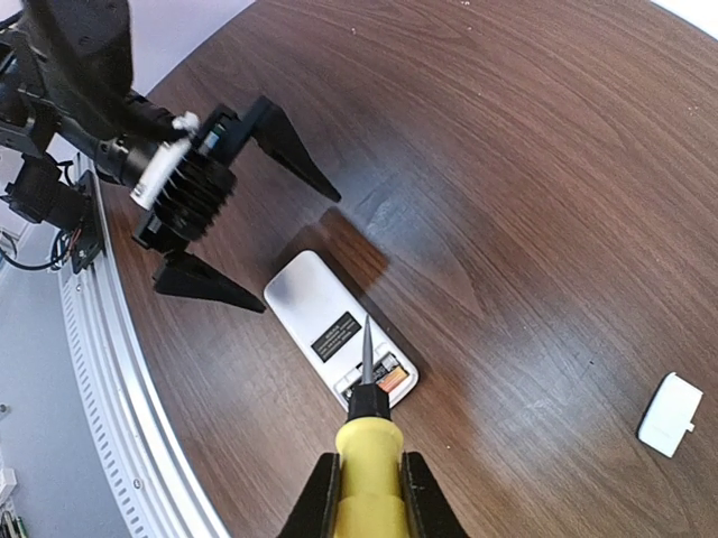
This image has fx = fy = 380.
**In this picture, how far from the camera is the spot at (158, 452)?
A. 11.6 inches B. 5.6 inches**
A

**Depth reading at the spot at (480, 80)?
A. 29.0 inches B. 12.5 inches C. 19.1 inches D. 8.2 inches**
B

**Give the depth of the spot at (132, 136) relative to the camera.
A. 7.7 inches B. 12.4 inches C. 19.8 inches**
A

